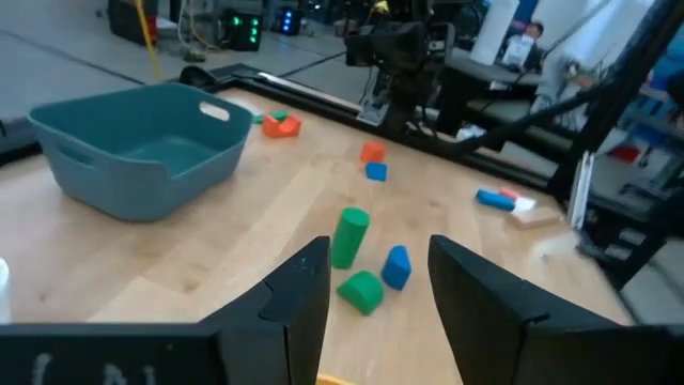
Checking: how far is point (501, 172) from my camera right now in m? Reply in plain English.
Somewhere near 0.712 metres.
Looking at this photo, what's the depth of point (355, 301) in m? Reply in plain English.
Its depth is about 0.320 metres.
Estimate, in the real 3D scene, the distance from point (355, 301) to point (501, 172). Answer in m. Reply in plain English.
They're about 0.523 metres apart.
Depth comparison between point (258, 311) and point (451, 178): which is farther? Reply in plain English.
It's point (451, 178).
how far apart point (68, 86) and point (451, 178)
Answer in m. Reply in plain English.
Best guess: 2.901 metres.
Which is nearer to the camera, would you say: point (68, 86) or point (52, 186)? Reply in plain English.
Point (52, 186), I think.
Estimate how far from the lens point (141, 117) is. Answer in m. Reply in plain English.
0.433 metres or so.
